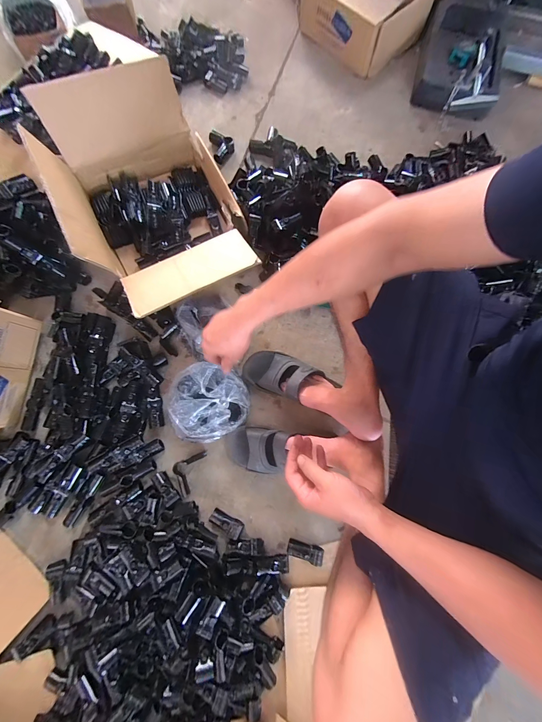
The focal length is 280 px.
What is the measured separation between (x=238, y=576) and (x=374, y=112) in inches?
56.04

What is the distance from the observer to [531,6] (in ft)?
3.389

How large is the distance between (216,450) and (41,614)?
1.670 feet

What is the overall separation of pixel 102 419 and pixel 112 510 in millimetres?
215

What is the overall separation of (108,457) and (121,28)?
4.941 feet

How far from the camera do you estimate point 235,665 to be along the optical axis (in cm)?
57.5

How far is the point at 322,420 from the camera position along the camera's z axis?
0.714m

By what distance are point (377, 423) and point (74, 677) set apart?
2.645 feet

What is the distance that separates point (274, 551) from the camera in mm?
655

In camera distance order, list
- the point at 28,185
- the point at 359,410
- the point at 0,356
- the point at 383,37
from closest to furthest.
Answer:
the point at 359,410 < the point at 0,356 < the point at 28,185 < the point at 383,37

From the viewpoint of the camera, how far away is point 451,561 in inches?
13.32

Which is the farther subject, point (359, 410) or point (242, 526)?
point (242, 526)

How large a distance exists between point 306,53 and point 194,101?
438 millimetres

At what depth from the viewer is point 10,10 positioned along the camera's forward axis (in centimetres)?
100.9

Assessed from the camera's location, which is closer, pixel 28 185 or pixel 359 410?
pixel 359 410

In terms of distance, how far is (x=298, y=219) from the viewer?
2.320 ft

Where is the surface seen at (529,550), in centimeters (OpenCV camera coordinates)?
(34.5, 25.2, 37.0)

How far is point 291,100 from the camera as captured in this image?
0.952 m

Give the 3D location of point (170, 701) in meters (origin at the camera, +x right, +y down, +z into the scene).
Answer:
(-0.195, 0.659, 0.537)

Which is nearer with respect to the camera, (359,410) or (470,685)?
(470,685)

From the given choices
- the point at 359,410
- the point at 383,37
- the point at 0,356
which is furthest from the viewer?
the point at 383,37

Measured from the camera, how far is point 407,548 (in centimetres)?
35.3

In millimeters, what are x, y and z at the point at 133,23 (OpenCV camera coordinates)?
(-509, -1249, 1026)
